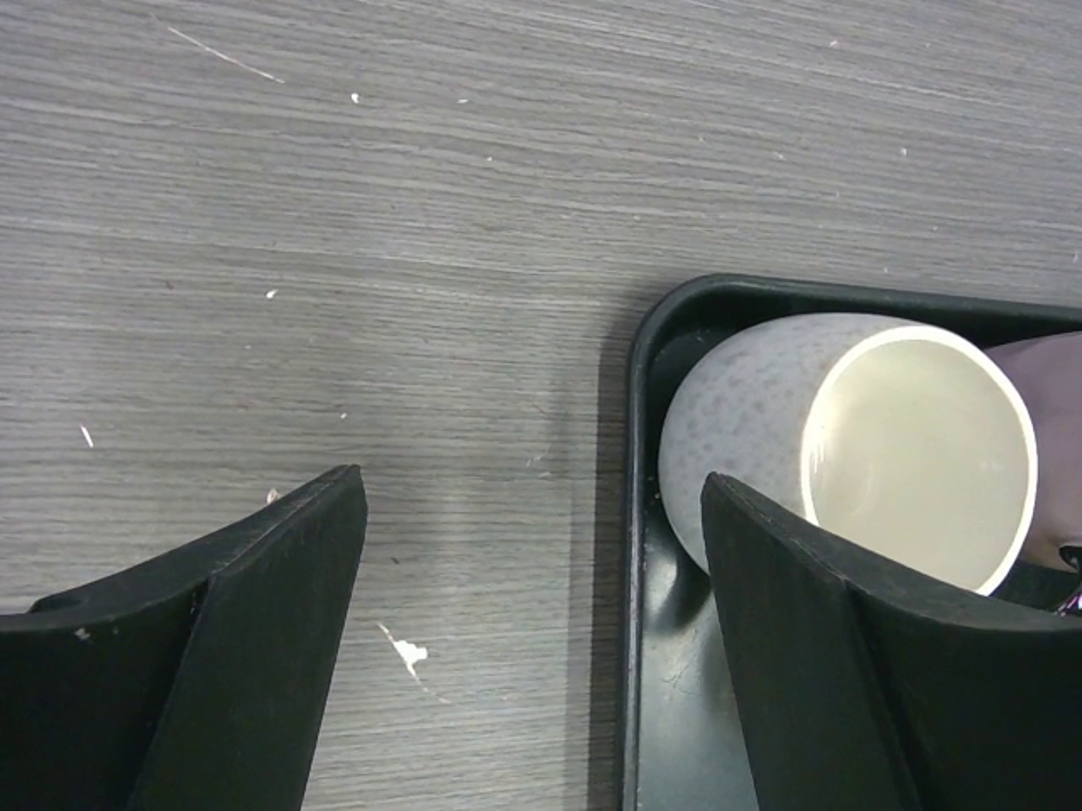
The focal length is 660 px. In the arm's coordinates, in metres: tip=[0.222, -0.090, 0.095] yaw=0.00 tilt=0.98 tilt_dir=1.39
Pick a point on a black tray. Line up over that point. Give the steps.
Black tray: pixel (682, 759)
Where the gripper would land: (469, 473)
Error right in the image ~ 0.082 m
Error up in the image ~ -0.105 m
Image right, in the arm's axes = (cos(yaw), sin(yaw)) = (cos(0.00), sin(0.00)) = (1.000, 0.000)
Image up, in the arm's axes = (-sin(yaw), cos(yaw)) = (0.000, 1.000)
Move = error right * image right + error up * image up = 0.082 * (1.000, 0.000) + (-0.105) * (0.000, 1.000) = (0.082, -0.105) m
Goal = tip + move = (0.222, -0.090) + (0.082, -0.105) = (0.304, -0.195) m
Length of the move = sqrt(0.082**2 + (-0.105)**2) = 0.133 m
Lined up before moving (within 0.02 m)? 0.133 >= 0.02, so no
